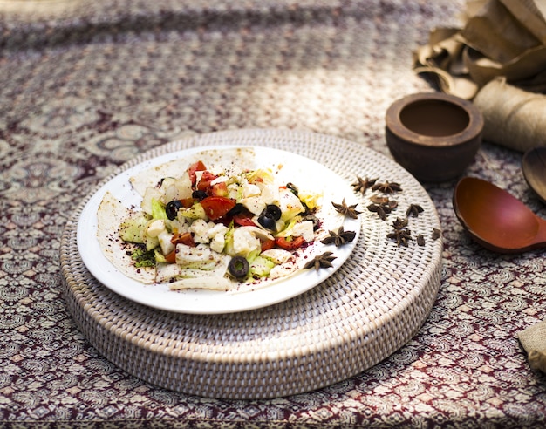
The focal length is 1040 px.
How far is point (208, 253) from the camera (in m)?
0.934
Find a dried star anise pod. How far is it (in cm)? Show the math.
Pixel: (339, 237)
Edges: (320, 241), (356, 234)
Apparent size = sqrt((356 - 320)^2 + (241 - 234)^2) = 37 px
Physical size ≈ 3.3 cm
Distance from the camera = focal length * physical size / apparent size = 1040 * 3.3 / 37 = 92.8 cm
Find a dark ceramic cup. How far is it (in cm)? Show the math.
Pixel: (433, 134)
Edges: (385, 126), (481, 143)
Apparent size = sqrt((481 - 385)^2 + (143 - 126)^2) = 97 px
Physical size ≈ 10.8 cm
Distance from the camera = focal length * physical size / apparent size = 1040 * 10.8 / 97 = 115.8 cm
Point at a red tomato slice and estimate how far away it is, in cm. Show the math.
Pixel: (216, 207)
Edges: (203, 207), (235, 205)
Apparent size = sqrt((235 - 203)^2 + (207 - 205)^2) = 32 px
Physical size ≈ 2.9 cm
Distance from the camera = focal length * physical size / apparent size = 1040 * 2.9 / 32 = 94.2 cm
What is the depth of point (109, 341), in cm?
93.4
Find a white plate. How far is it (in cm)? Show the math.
Pixel: (210, 297)
Edges: (82, 258), (354, 203)
Apparent size = sqrt((354 - 82)^2 + (258 - 203)^2) = 278 px
Physical size ≈ 25.7 cm
Distance from the camera = focal length * physical size / apparent size = 1040 * 25.7 / 278 = 96.1 cm
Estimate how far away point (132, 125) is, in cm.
135.7
